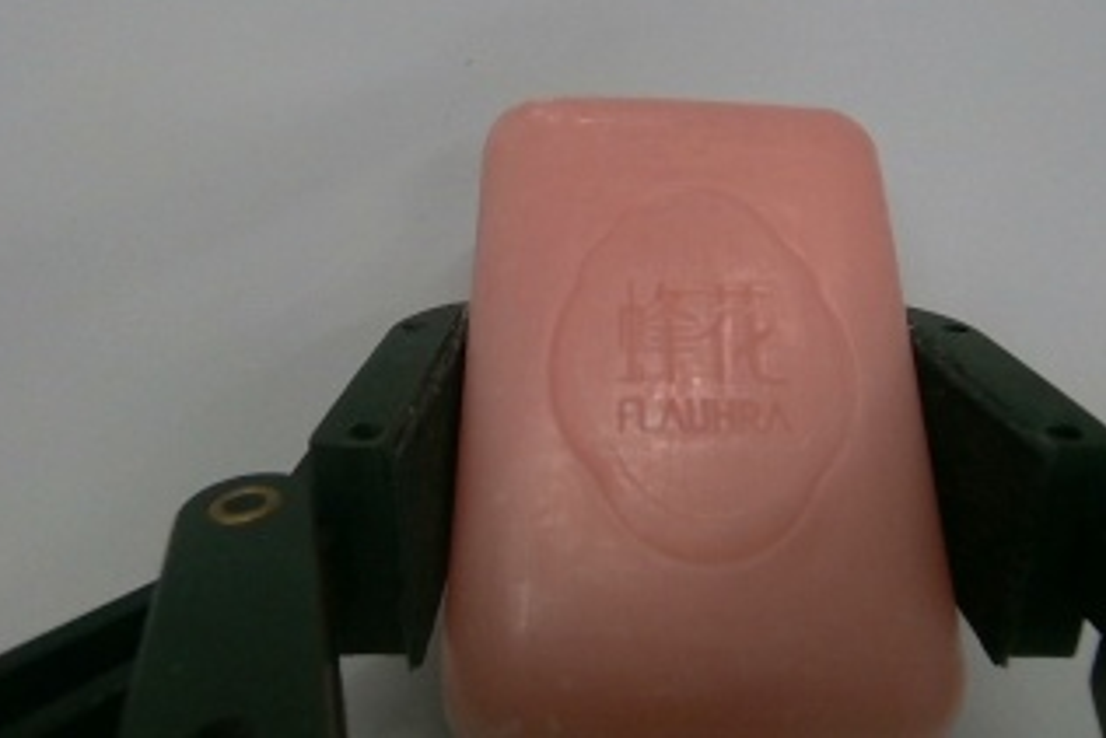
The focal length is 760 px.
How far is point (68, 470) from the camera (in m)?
0.105
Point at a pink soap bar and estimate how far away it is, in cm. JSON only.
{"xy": [701, 589], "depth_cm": 7.1}
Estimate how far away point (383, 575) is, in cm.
7.0
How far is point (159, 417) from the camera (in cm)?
10.9
